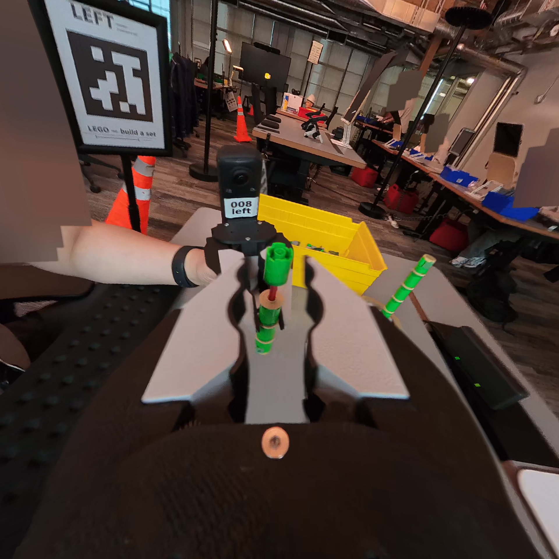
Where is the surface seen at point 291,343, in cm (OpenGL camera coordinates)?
(1.9, -10.5, -38.4)

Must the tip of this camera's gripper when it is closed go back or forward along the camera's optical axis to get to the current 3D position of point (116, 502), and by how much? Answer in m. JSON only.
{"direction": "back", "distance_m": 0.111}

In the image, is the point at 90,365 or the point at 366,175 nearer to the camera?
the point at 90,365

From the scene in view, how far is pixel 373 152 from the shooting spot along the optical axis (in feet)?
14.86

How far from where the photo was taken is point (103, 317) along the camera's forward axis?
31.3 cm

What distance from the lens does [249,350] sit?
1.163ft

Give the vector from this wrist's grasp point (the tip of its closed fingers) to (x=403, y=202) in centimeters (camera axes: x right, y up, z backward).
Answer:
(187.2, 115.1, -338.0)

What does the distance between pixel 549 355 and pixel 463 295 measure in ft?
2.20

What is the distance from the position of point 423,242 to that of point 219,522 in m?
3.43

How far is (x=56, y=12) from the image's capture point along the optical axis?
0.46 m

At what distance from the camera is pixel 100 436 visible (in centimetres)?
5.5

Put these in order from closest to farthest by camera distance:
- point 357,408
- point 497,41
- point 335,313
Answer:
1. point 357,408
2. point 335,313
3. point 497,41

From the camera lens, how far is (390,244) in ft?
8.64

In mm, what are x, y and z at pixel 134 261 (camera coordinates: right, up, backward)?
(-214, 27, -347)

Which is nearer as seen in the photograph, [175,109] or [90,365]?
[90,365]

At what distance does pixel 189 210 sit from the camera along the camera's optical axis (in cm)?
209.1

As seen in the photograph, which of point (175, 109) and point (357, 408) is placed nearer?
point (357, 408)

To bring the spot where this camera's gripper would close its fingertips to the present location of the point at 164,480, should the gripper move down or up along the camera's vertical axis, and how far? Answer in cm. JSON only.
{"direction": "down", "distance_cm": 5.2}

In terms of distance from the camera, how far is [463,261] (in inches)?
99.76

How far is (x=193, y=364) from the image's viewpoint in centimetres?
7.2

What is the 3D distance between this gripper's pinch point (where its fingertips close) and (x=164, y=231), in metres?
1.86

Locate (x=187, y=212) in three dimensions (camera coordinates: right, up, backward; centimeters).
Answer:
(-80.2, 58.6, -205.5)

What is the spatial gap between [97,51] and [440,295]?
99.8cm

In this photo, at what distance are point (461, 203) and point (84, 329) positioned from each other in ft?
9.15

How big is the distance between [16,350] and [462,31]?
3600mm

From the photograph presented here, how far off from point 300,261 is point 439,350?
32.9cm

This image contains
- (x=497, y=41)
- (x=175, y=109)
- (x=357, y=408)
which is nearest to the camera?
(x=357, y=408)
